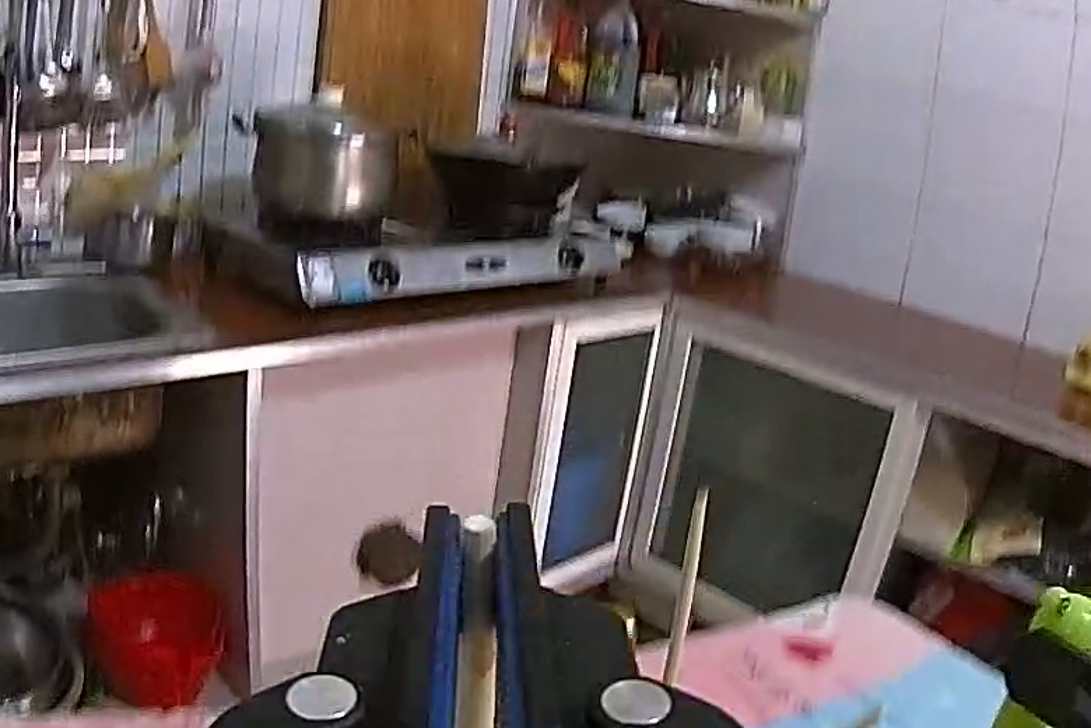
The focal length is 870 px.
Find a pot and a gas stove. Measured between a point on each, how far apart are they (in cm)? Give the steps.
Pot: at (323, 164), depth ≈ 131.8 cm
Gas stove: at (402, 259), depth ≈ 132.1 cm
Offset across the image ≈ 19.4 cm
Depth offset = 132.1 - 131.8 = 0.3 cm
Total distance = √(offset across the image² + depth offset²) = √(19.4² + 0.3²) = 19.4 cm
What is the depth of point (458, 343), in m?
1.42
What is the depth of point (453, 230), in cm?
157.3
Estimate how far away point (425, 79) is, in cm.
184.3
